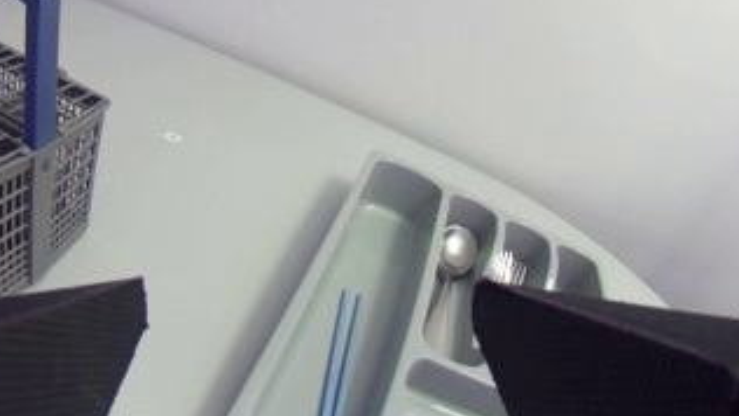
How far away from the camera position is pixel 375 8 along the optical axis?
0.699 metres

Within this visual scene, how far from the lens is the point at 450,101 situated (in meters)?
0.745

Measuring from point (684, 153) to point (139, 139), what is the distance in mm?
750

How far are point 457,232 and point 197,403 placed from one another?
32.0 cm

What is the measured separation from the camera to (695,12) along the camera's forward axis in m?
0.612

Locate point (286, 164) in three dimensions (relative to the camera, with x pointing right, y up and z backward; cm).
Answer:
(-9.1, 4.7, -57.5)

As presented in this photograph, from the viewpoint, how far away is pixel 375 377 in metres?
0.375

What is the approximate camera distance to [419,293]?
1.325ft

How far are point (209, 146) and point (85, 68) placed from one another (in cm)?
20.4

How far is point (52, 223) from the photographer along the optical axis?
307 mm

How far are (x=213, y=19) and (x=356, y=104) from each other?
0.834 feet

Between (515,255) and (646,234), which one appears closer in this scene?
(515,255)

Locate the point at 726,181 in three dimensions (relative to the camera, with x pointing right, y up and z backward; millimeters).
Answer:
(577, 27, -717)

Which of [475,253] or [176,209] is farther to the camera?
[475,253]

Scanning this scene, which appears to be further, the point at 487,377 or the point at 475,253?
the point at 475,253

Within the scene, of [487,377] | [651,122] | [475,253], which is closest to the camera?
[487,377]

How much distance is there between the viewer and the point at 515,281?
21.29 inches

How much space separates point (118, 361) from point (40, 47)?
215mm

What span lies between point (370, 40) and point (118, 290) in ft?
2.266

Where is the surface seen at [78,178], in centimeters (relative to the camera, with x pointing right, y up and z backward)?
(-19.5, 1.7, -32.0)

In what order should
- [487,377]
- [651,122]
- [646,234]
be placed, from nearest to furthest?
[487,377] → [651,122] → [646,234]

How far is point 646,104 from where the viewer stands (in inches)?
27.20

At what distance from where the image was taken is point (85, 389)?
71mm
